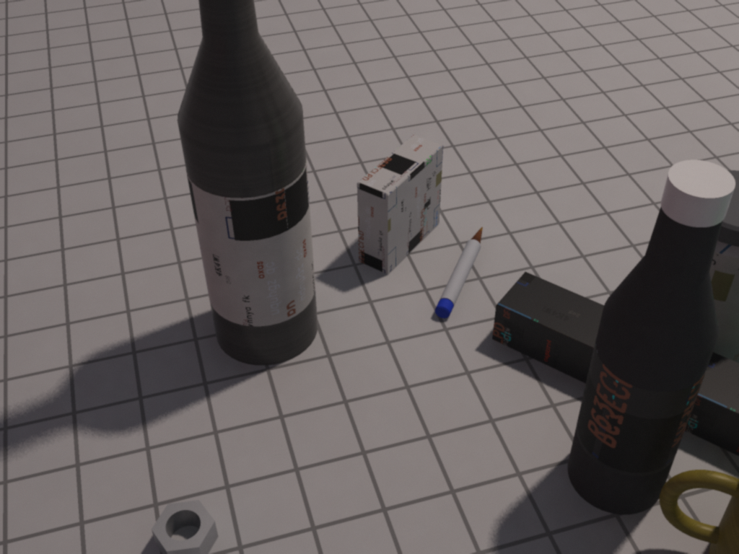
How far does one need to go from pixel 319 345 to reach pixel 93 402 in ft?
0.532

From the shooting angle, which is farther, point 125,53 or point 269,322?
point 125,53

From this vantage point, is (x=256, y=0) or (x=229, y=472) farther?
(x=256, y=0)

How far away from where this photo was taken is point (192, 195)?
0.568 meters

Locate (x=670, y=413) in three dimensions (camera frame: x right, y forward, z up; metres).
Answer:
(0.162, 0.486, -0.074)

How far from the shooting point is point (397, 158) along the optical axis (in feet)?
2.279

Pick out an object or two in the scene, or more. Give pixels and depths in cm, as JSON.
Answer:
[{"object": "bottle", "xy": [652, 349], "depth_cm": 45.7}, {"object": "box", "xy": [399, 203], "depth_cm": 68.2}]

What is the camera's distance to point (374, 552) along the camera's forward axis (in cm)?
53.3

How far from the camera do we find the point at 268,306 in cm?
60.6

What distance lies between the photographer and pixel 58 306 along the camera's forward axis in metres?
0.691

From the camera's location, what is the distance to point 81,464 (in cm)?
58.2

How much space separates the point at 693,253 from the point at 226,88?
266 mm

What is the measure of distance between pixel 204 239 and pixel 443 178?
0.959 ft

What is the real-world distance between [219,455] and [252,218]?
15.8 centimetres

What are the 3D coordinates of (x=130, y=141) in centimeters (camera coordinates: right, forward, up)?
(-22.7, 85.8, 12.9)

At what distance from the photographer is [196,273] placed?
0.718 m

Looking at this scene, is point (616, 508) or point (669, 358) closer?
point (669, 358)

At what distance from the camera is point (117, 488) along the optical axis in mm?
568
